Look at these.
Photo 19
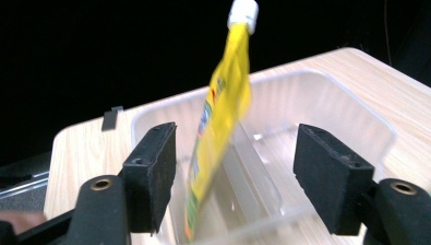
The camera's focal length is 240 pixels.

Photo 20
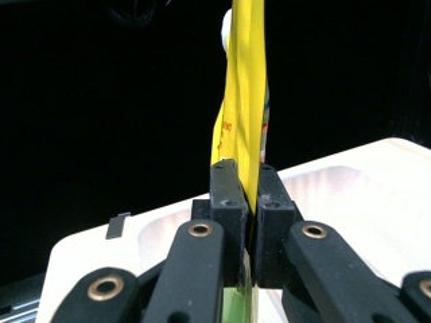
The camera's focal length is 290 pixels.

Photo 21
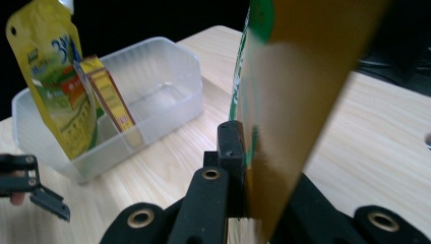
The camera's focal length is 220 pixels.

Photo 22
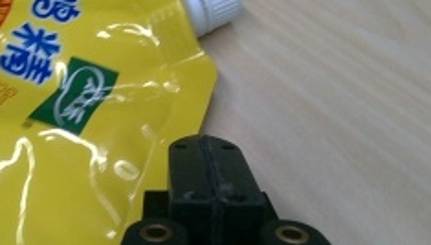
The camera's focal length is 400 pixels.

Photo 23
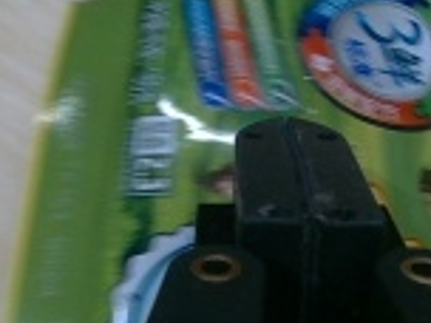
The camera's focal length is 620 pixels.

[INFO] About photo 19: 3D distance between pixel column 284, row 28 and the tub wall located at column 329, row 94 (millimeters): 893
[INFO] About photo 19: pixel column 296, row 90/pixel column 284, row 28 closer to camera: pixel column 296, row 90
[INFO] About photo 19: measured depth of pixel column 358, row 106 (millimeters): 253
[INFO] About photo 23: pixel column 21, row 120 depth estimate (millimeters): 154
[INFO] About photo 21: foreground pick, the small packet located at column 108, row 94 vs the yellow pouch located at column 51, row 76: yellow pouch
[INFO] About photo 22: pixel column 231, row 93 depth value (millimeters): 152
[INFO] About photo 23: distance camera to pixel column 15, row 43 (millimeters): 165
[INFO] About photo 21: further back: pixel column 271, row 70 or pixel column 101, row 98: pixel column 101, row 98
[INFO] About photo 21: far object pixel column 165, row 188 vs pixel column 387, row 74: pixel column 387, row 74
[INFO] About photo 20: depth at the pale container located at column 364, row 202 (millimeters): 311
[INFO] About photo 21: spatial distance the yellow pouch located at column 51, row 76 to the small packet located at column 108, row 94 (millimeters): 57
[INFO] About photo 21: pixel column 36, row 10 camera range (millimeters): 205
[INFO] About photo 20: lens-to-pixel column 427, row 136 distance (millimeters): 1206
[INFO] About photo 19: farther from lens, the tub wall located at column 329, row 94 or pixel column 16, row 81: pixel column 16, row 81
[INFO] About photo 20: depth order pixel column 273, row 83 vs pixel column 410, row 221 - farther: pixel column 273, row 83
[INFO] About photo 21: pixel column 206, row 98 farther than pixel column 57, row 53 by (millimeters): 158
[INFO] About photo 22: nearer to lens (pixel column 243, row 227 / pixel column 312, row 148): pixel column 243, row 227
